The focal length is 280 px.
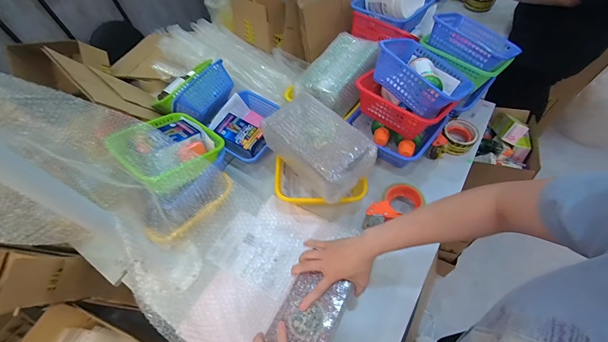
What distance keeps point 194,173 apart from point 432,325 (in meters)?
1.189

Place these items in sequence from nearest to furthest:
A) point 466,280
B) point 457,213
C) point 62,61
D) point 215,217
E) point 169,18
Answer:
point 457,213 < point 215,217 < point 62,61 < point 466,280 < point 169,18

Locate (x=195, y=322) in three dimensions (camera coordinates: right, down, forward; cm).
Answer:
(-20.7, 28.9, 53.8)

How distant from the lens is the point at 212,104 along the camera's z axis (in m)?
0.818

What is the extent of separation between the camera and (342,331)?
0.591m

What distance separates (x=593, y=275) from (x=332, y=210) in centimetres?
53.6

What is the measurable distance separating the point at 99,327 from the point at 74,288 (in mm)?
566

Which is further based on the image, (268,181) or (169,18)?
(169,18)

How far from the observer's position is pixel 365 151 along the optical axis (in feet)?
2.010

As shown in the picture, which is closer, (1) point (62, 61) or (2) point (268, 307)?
(2) point (268, 307)

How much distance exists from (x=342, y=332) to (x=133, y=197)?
1.620 feet

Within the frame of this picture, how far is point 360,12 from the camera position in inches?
33.37

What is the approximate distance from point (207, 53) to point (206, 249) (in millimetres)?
666

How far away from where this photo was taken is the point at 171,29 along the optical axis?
38.64 inches

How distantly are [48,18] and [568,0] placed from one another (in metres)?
1.873

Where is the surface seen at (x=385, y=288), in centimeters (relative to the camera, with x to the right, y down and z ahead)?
(18.0, 26.0, 62.7)

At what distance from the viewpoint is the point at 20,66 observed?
872 mm

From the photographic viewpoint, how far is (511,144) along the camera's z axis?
102.2 cm

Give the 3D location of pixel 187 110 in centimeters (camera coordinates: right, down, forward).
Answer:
(-31.4, -16.1, 75.9)

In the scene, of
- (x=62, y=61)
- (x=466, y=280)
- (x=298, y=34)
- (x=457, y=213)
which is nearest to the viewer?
(x=457, y=213)

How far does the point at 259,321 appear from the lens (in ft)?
1.964

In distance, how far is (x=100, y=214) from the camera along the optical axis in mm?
433
